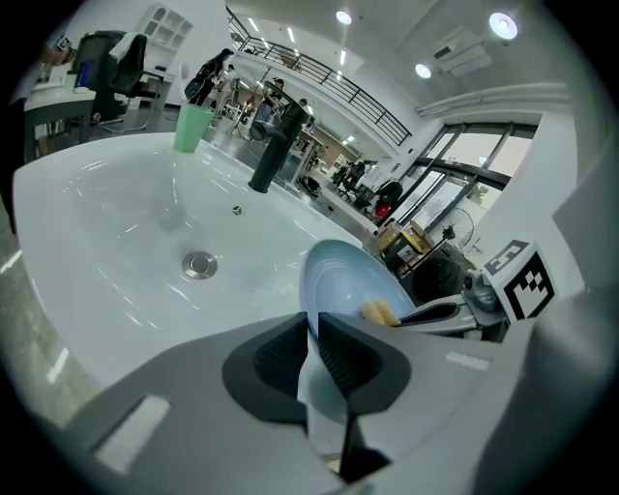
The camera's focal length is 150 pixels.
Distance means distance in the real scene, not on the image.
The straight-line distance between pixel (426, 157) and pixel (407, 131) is 1.27 m.
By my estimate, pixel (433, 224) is 2.43 m from the camera.
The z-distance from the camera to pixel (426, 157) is 3.23 m.
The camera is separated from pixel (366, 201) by 3.64 m.
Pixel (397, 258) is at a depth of 1.97 m.
